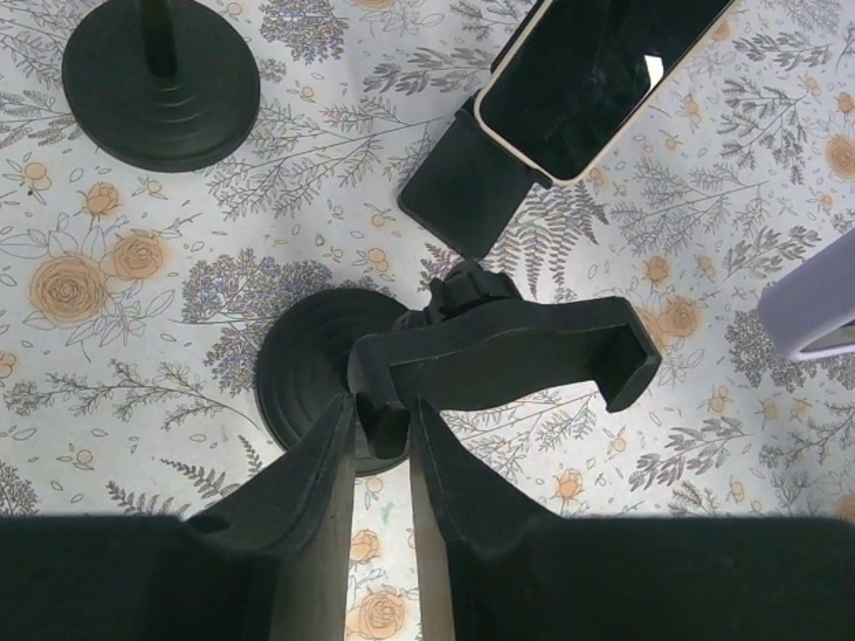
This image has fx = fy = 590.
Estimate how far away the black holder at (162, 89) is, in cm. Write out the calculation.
Actual span: about 10.9 cm
Edge pixels: (65, 86), (259, 86)
Span in the image = 259 - 65 = 194 px
Distance = focal length * actual span / span in the image = 590 * 10.9 / 194 = 33.1 cm
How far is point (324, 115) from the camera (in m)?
0.384
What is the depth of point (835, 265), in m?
0.093
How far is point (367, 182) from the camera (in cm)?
38.3
